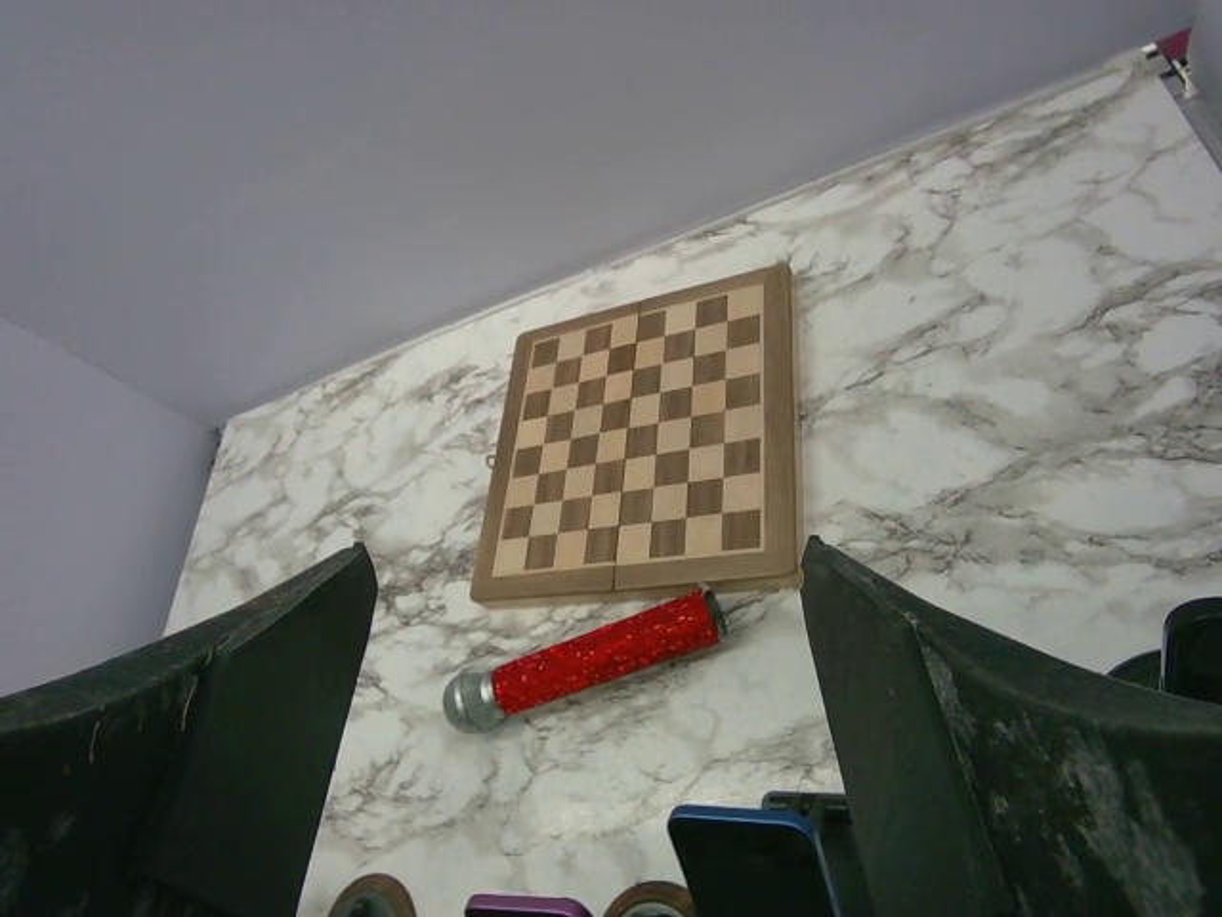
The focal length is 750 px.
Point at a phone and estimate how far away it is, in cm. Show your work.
Location: (749, 860)
Opposite edges: (680, 860), (823, 860)
Size in the image = 823 - 680 = 143 px
Physical size ~ 6.9 cm
Depth = focal length * physical size / size in the image = 750 * 6.9 / 143 = 36.2 cm
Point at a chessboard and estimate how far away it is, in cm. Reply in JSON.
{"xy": [646, 467], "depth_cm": 62.7}
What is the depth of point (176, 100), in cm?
65.7
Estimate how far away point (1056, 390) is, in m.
0.520
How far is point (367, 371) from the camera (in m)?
0.928
